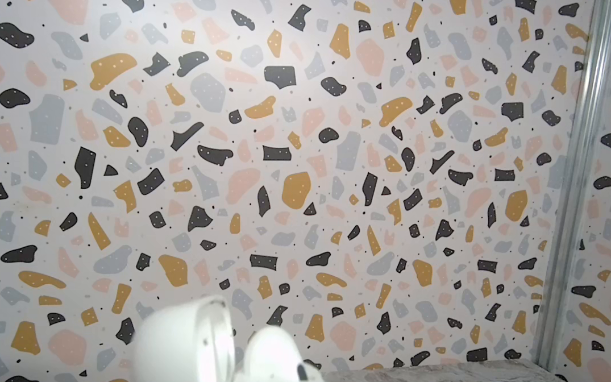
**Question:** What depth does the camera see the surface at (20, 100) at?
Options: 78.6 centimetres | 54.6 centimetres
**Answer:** 54.6 centimetres

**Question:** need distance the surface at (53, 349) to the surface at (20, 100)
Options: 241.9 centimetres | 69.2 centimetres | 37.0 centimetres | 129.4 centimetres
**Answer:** 37.0 centimetres

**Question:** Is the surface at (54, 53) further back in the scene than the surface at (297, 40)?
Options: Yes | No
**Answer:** No

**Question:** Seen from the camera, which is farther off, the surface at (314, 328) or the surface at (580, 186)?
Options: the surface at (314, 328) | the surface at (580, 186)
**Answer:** the surface at (580, 186)

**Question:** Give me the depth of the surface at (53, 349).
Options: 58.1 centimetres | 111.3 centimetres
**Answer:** 58.1 centimetres

